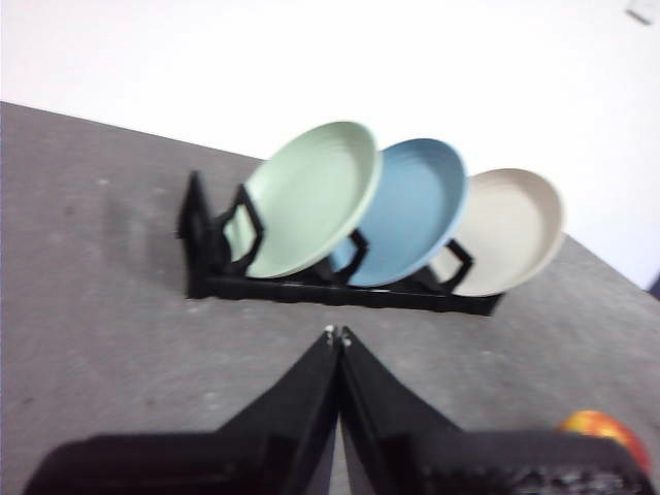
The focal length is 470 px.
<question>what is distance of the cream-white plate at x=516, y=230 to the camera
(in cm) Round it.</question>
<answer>62</answer>
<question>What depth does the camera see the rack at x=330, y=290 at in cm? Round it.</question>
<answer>51</answer>
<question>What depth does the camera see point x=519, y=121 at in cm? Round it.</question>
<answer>97</answer>
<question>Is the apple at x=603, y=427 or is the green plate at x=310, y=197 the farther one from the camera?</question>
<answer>green plate</answer>
